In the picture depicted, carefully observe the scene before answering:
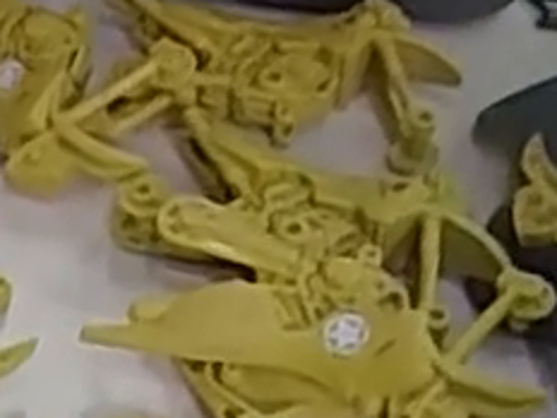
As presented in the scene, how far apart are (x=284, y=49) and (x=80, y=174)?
0.074m

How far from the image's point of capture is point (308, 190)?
407 millimetres

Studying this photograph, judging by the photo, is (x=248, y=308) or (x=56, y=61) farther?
(x=56, y=61)

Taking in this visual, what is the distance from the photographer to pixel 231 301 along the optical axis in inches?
14.73

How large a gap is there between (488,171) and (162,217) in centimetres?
11.0

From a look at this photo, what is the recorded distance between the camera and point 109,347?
38.1 cm

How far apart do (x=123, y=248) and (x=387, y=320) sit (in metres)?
0.083

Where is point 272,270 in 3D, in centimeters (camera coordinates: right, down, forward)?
(-0.2, 1.5, 38.7)

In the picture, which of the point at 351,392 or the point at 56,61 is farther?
the point at 56,61

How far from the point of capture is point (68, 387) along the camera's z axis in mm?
382

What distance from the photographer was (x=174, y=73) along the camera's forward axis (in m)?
0.421

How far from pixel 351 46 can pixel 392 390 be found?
122mm

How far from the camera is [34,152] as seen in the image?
0.415 metres

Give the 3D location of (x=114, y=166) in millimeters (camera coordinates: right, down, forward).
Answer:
(-43, -11, 415)

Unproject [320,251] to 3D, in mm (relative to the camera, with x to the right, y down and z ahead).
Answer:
(10, 10, 396)

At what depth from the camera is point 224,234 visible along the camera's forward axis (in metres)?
0.391

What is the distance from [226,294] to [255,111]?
8.3 centimetres

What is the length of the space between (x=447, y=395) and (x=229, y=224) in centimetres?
7.1

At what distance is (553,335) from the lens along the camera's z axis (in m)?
0.397

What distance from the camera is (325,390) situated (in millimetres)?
370

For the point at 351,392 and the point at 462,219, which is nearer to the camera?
the point at 351,392
